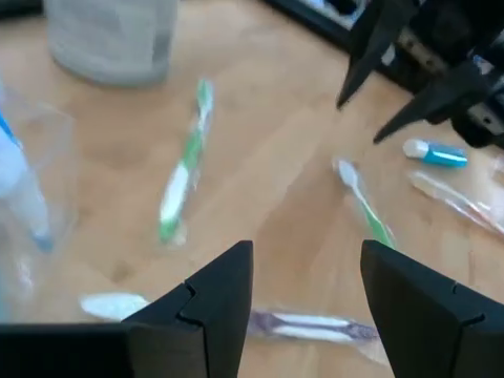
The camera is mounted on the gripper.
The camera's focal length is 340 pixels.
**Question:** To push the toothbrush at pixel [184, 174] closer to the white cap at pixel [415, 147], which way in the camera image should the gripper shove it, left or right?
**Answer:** right

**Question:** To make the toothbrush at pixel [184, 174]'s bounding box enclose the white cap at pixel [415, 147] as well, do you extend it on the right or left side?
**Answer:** right

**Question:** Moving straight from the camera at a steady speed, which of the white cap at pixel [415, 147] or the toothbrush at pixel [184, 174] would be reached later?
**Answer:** the white cap

